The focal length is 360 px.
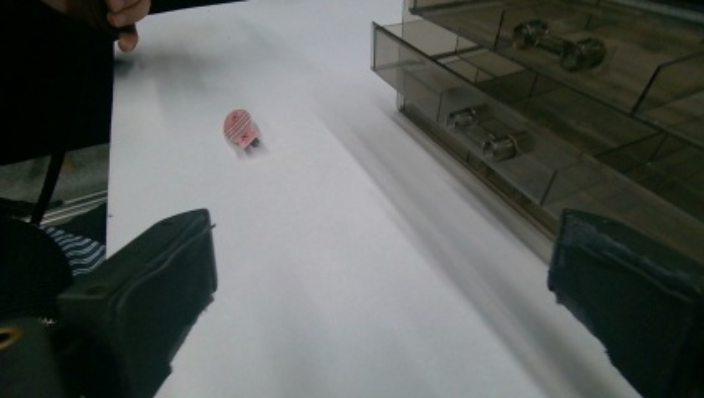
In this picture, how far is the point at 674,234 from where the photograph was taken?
0.094 m

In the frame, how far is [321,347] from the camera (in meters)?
0.141

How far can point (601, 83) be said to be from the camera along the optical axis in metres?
0.134

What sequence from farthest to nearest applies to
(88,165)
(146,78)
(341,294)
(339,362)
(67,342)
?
1. (88,165)
2. (146,78)
3. (341,294)
4. (339,362)
5. (67,342)

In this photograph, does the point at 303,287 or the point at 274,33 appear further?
the point at 274,33

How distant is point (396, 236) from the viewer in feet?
0.602

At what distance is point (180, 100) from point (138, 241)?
0.874 feet

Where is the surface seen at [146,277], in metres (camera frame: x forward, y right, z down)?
(0.063, -0.036, 0.014)

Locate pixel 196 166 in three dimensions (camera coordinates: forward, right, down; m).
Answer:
(0.233, -0.100, -0.021)

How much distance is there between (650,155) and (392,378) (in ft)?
0.403

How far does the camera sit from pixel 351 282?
0.536 feet

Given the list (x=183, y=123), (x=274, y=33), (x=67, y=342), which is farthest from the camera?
(x=274, y=33)

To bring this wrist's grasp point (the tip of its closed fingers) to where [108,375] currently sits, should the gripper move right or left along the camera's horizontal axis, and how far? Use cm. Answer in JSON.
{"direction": "left", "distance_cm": 4.7}

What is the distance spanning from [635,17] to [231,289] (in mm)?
184

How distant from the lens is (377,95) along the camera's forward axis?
30.0 centimetres

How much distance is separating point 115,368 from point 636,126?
16.6cm

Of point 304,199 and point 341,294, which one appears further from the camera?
point 304,199

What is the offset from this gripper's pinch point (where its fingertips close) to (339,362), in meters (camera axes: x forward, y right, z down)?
(0.024, -0.013, 0.055)

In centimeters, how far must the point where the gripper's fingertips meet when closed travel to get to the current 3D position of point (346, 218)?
8.2

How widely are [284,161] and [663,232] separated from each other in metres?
0.190

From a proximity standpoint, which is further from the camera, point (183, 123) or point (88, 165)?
point (88, 165)

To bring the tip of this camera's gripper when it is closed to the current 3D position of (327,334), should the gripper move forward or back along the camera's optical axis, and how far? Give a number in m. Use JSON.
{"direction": "forward", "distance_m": 0.033}

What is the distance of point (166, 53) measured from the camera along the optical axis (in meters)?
0.383

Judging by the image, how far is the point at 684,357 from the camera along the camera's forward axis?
2.34 inches

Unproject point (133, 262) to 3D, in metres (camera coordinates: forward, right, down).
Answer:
(0.065, -0.039, 0.012)

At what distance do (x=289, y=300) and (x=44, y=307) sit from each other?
16.5 centimetres

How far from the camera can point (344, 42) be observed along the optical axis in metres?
0.397
